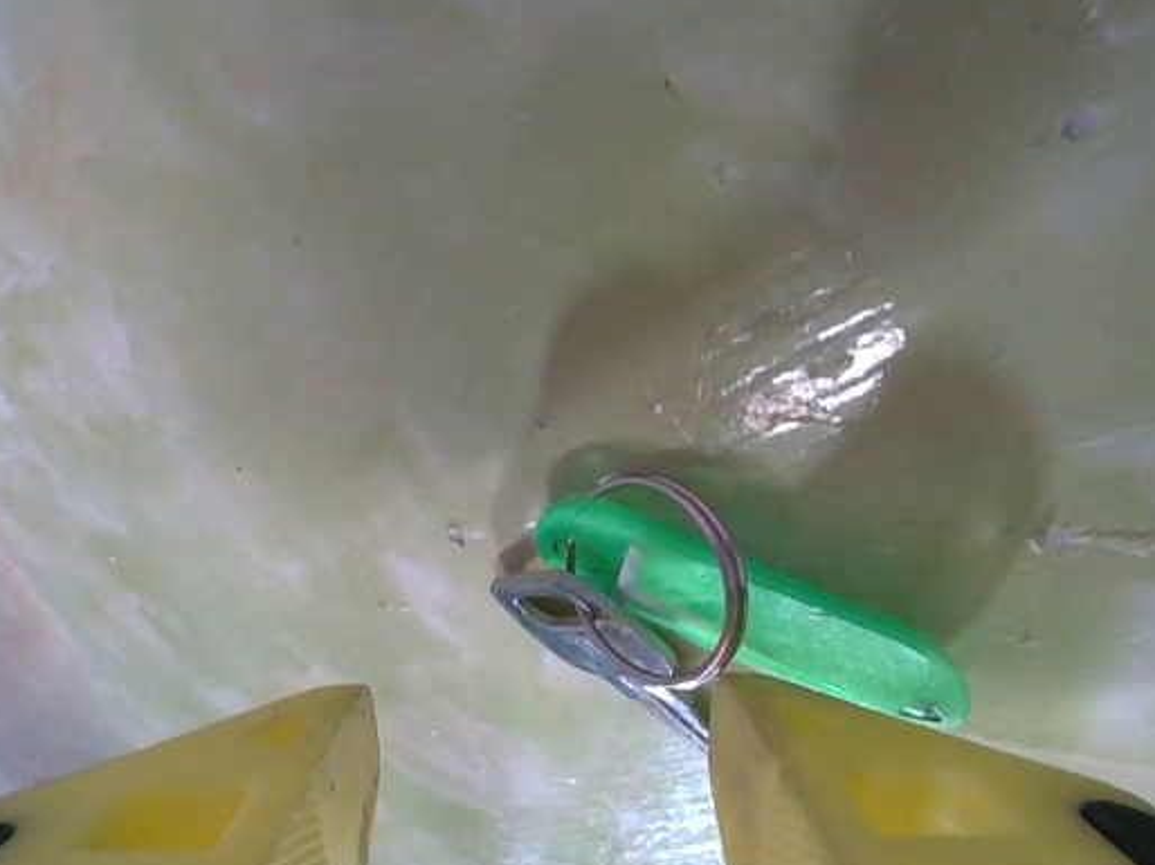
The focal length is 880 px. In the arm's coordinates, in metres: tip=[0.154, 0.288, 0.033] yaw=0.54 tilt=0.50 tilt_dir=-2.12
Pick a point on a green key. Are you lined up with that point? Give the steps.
Green key: at (814, 636)
Where the gripper would land: (604, 602)
Offset right in the image ≈ 0.024 m
Offset up in the image ≈ 0.007 m (measured parallel to the ground, though from here the point appears below the landing spot)
Image right, in the arm's axes = (cos(yaw), sin(yaw)) = (cos(0.54), sin(0.54)) = (0.858, 0.514)
Image up, in the arm's axes = (-sin(yaw), cos(yaw)) = (-0.514, 0.858)
Move = offset right × image right + offset up × image up = 0.024 × (0.858, 0.514) + 0.007 × (-0.514, 0.858) = (0.017, 0.018) m
New position = tip + move = (0.154, 0.288) + (0.017, 0.018) = (0.171, 0.306) m
Length of the move = √(0.017² + 0.018²) = 0.025 m
Lined up (within 0.02 m)? 0.025 ≥ 0.02, so no
